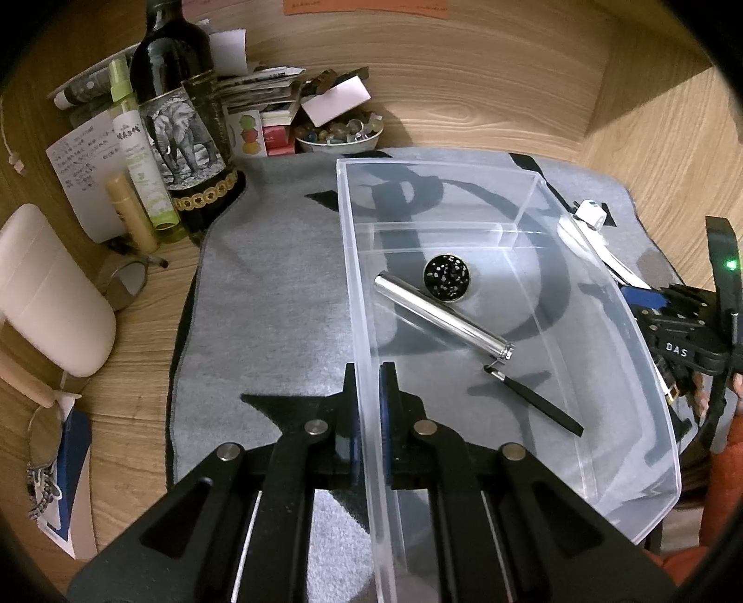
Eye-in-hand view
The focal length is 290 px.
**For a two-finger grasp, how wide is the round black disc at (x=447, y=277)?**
The round black disc at (x=447, y=277): about 3.3 centimeters.

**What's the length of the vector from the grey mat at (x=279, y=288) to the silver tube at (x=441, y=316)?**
They're about 11.9 centimeters apart.

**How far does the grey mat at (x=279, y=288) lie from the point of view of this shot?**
Estimated at 20.7 centimeters.

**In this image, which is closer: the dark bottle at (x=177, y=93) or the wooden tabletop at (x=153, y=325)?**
That would be the dark bottle.

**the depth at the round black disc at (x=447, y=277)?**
19.2 centimeters, roughly.

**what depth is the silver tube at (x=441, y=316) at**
18.0 centimeters or so.

